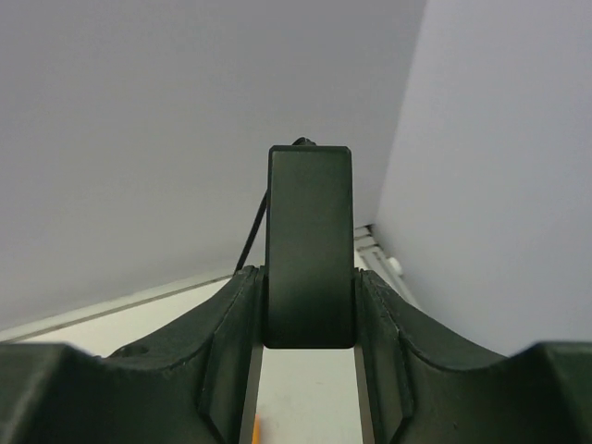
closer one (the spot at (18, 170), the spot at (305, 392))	spot at (18, 170)
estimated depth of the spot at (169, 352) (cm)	6.8
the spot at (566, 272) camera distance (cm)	43.7
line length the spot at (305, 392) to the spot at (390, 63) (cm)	50.5
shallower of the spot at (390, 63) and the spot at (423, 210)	spot at (390, 63)
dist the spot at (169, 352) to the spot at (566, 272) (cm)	49.5
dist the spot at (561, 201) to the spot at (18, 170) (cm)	63.1
